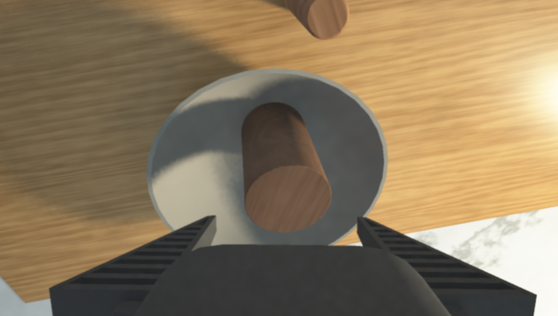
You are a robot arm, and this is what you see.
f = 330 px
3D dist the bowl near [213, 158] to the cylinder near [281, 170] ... 11.1 cm.
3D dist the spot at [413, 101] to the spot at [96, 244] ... 32.7 cm.
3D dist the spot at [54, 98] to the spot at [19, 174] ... 8.3 cm.
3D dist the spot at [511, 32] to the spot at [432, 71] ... 6.4 cm.
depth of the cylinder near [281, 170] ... 18.7 cm.
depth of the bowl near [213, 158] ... 28.1 cm.
